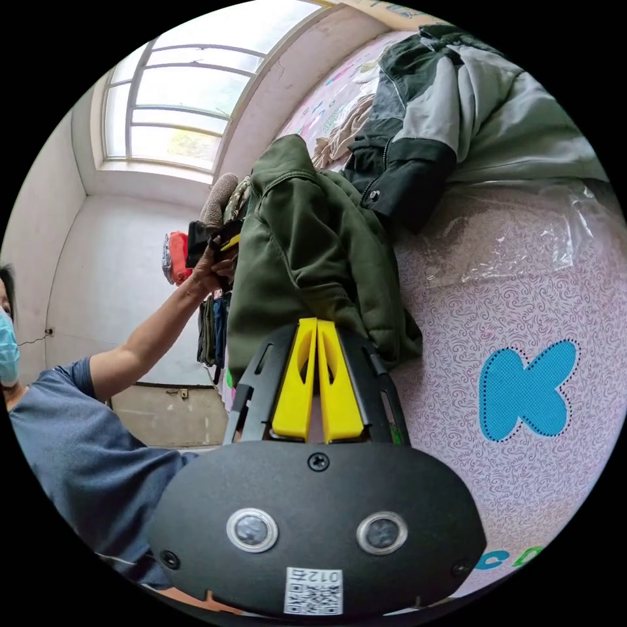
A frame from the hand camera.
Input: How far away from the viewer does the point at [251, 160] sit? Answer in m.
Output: 1.561
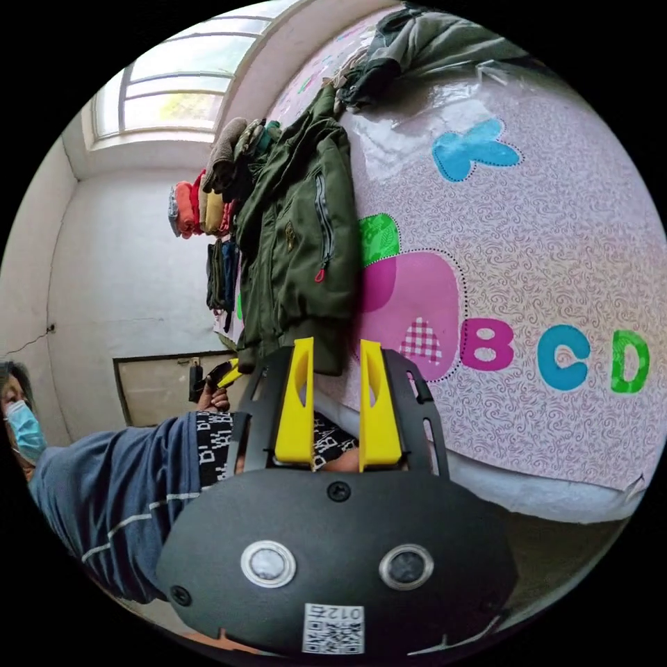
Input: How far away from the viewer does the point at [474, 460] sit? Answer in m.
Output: 0.138
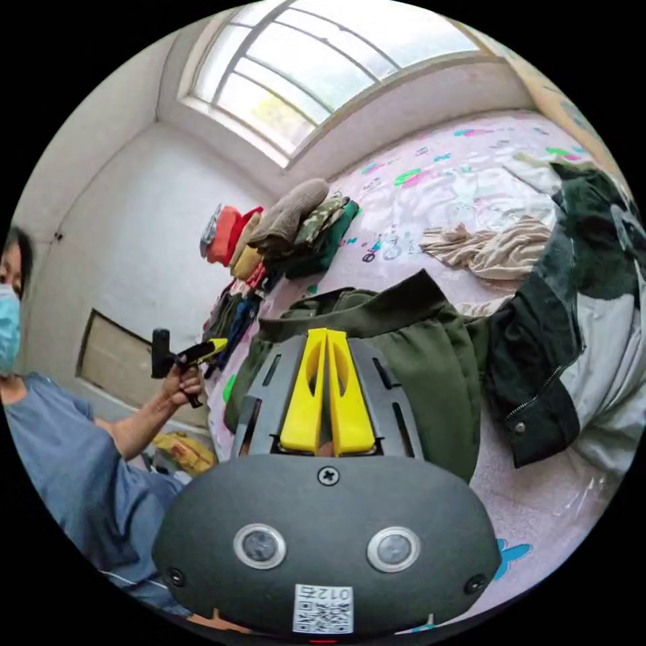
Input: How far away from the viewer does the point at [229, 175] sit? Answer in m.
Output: 1.838
